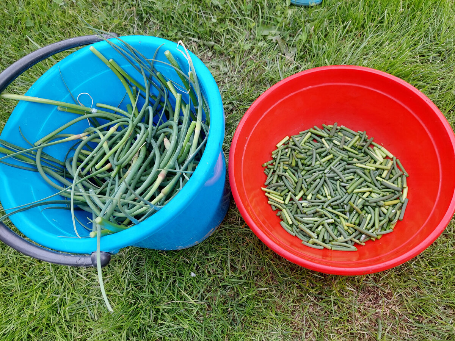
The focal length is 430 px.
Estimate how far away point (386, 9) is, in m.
0.784
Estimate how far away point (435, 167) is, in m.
0.628
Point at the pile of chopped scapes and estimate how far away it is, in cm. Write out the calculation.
Pixel: (336, 188)
Edge pixels: (264, 170), (407, 205)
Apparent size = sqrt((407 - 264)^2 + (205 - 170)^2) = 147 px
Physical size: about 23.0 cm
Depth = focal length * physical size / apparent size = 430 * 23.0 / 147 = 67.3 cm
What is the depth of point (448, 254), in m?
0.677
